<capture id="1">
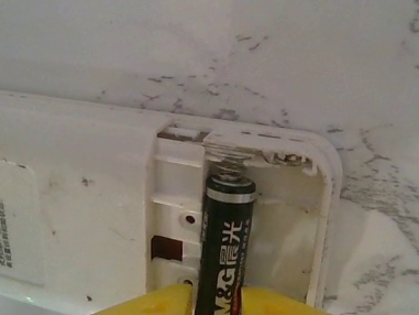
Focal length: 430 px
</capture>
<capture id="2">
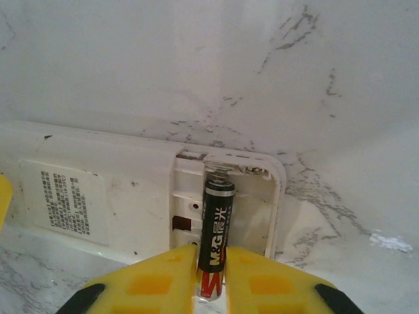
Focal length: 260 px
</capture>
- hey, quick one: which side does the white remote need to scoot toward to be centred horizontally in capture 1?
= right
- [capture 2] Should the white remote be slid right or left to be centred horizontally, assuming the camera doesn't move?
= right
